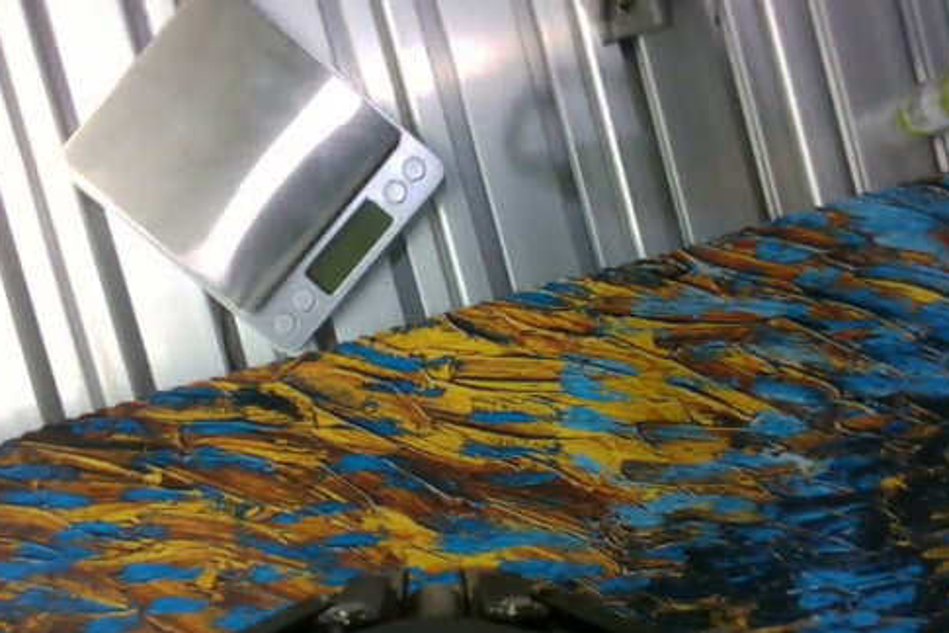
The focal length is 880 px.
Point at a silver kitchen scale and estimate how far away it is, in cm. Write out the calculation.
Location: (237, 149)
Opposite edges: (131, 66), (370, 264)
Size in the image = √((370 − 131)² + (264 − 66)²) = 310 px
Physical size ≈ 12.3 cm
Depth = focal length × physical size / size in the image = 880 × 12.3 / 310 = 34.9 cm
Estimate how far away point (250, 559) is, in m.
0.377
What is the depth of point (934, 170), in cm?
38.3
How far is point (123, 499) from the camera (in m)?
0.375
